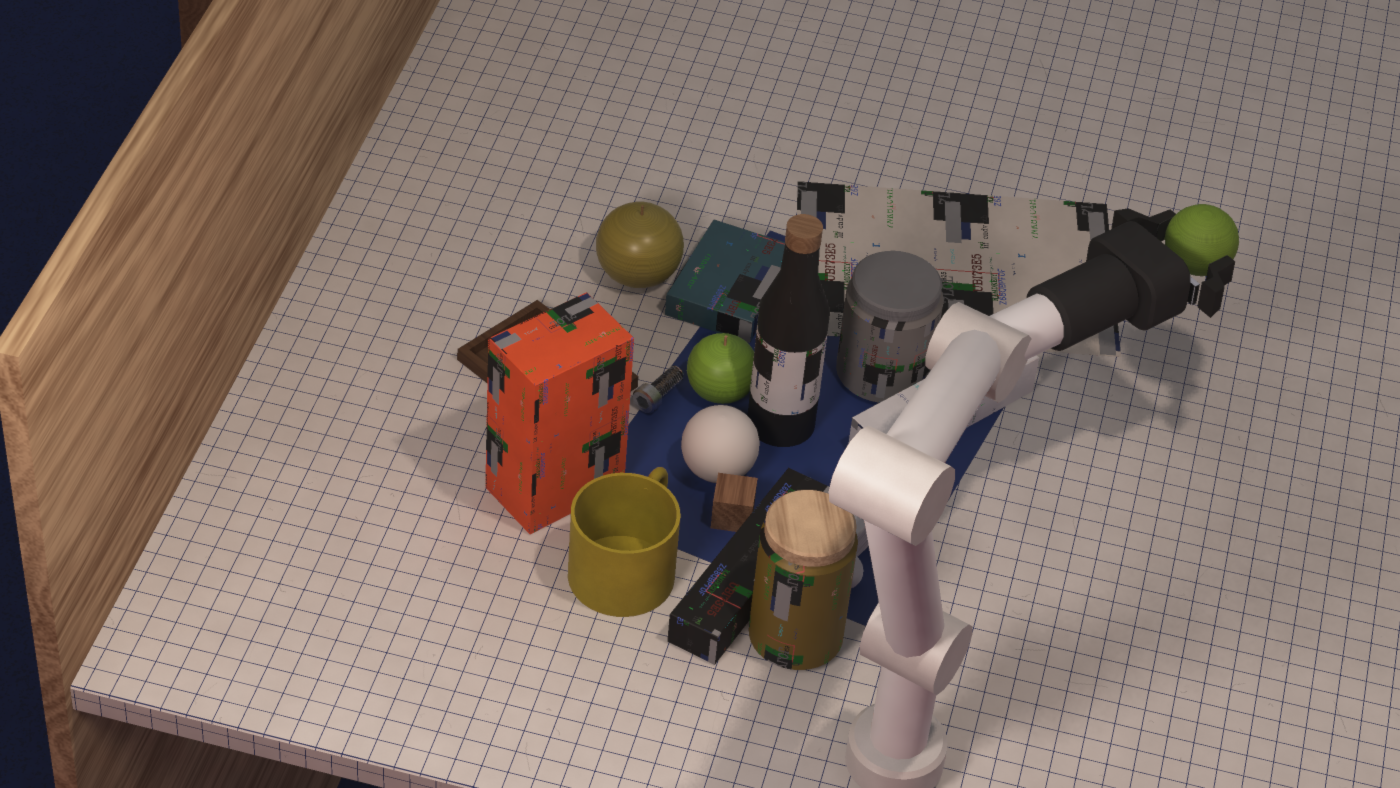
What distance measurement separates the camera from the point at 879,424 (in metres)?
2.525

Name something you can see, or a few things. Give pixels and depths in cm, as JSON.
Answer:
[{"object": "ball", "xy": [720, 442], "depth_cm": 247.7}, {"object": "box", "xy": [556, 408], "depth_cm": 237.9}]

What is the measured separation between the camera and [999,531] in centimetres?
250.6

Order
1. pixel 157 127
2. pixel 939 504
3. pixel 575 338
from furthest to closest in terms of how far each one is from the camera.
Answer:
pixel 575 338
pixel 157 127
pixel 939 504

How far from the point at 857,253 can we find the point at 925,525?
0.799 metres

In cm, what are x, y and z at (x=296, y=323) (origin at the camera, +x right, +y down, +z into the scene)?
(-36.0, -6.3, 262.9)

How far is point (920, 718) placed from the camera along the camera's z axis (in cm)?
225.0

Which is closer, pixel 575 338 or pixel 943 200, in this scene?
pixel 575 338

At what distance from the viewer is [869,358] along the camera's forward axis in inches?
100.98

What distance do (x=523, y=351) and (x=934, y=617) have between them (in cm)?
43.3

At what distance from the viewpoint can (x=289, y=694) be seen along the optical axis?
91.80 inches

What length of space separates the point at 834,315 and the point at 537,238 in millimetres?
287

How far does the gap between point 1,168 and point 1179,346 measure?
6.381 feet

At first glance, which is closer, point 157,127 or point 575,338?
point 157,127

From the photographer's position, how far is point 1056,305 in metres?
2.364

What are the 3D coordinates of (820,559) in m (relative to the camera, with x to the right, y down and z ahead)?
(0.094, 0.129, 2.287)

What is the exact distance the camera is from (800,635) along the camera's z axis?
92.33 inches

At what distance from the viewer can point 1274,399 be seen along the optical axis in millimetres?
2642
